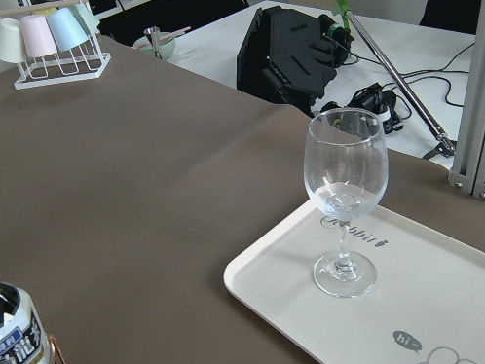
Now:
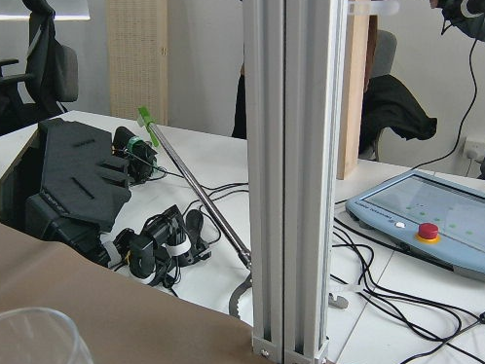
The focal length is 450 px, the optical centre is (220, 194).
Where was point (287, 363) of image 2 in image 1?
[476, 192]
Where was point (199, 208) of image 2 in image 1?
[392, 90]
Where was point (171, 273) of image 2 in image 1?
hidden
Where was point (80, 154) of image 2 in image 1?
[297, 37]
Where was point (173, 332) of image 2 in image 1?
hidden
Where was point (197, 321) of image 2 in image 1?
[402, 163]
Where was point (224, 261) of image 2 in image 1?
[414, 134]
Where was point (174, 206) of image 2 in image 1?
[377, 83]
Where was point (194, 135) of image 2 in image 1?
[385, 24]
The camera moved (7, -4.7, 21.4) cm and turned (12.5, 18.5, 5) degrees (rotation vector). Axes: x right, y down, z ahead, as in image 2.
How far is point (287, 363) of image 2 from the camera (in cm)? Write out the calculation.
In image 1: (476, 192)
Lens distortion: small
With the camera's turn undone = (476, 192) rotated by (-12.5, -18.5, -5) degrees = (314, 272)
Disparity in y = 272 - 363 = -91 px
Pixels from centre = 272 - 194 = 78 px
Depth = (focal length * move down - pixels from centre * move ahead) / disparity = (450 * (-4.7) - 78 * 21.4) / (-91) = (-2115 - 1669.2) / (-91) = -3784.2 / (-91) = 41.6 cm
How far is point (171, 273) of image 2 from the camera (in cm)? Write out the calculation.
In image 1: hidden, so can't triangulate
Estimated depth: about 71.1 cm
